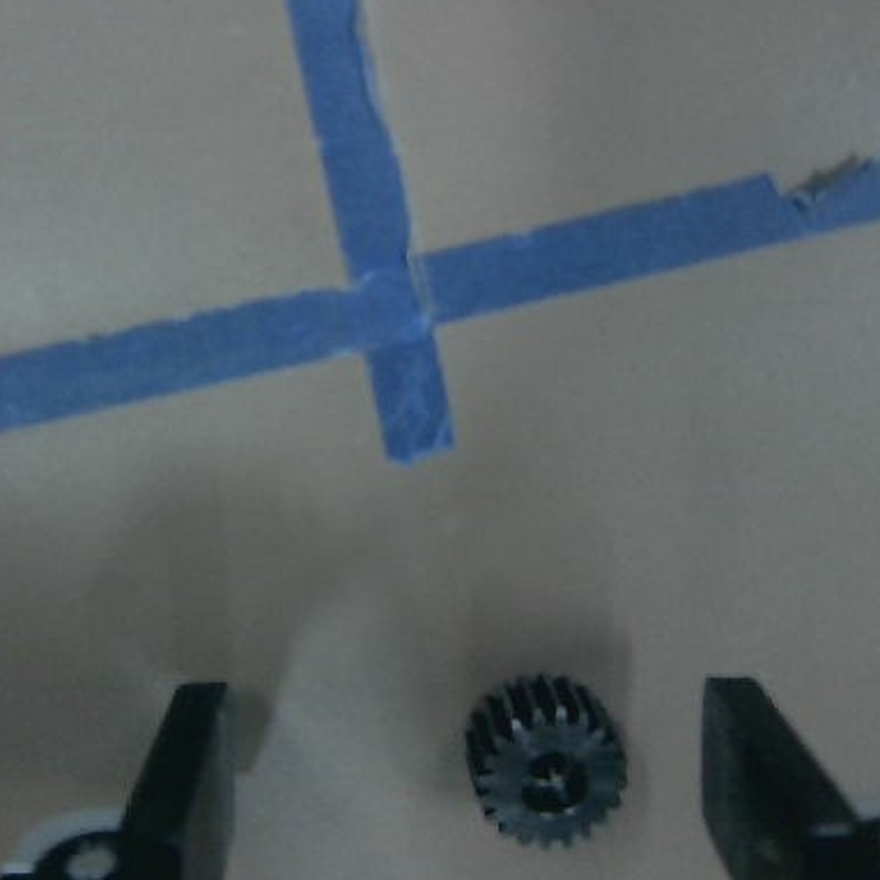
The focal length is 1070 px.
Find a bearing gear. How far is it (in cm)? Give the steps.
Position in the image: (545, 754)
Edges: (512, 680), (577, 835)
Apparent span = sqrt((577 - 512)**2 + (835 - 680)**2) = 168 px
Actual span ~ 2.3 cm
Distance = focal length * actual span / apparent span = 1070 * 2.3 / 168 = 14.6 cm
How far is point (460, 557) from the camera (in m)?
0.15
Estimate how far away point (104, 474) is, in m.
0.14
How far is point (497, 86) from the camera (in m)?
0.14
